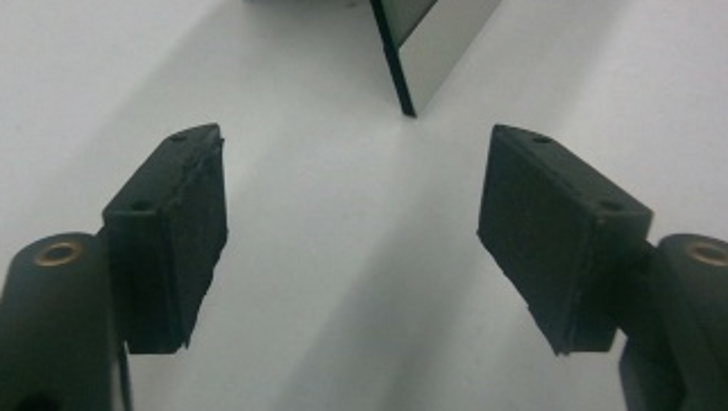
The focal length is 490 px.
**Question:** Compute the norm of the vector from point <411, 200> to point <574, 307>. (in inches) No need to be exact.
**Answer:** 3 in

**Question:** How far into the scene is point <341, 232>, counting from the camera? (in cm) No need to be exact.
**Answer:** 15 cm

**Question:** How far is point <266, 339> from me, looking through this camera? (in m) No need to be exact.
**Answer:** 0.13 m

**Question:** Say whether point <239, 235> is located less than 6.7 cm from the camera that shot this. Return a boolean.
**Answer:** False

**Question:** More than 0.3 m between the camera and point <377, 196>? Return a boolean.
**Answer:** False

